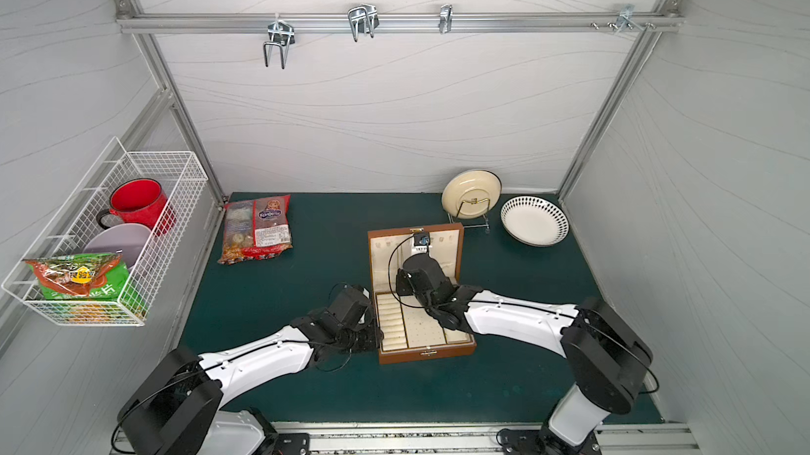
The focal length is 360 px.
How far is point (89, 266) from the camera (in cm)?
55.4
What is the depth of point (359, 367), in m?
0.845
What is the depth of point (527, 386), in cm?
83.7
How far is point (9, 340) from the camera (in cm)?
52.1
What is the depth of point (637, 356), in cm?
48.2
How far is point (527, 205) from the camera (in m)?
1.188
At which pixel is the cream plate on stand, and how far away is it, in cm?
(475, 194), 103.7 cm
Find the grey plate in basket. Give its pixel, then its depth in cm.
(128, 241), 67.5 cm
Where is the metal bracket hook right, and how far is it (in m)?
(625, 18), 0.780 m
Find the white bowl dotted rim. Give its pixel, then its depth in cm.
(533, 220), 115.7 cm
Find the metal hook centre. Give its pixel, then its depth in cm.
(363, 19), 78.4 cm
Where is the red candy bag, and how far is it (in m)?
(259, 228), 1.089 m
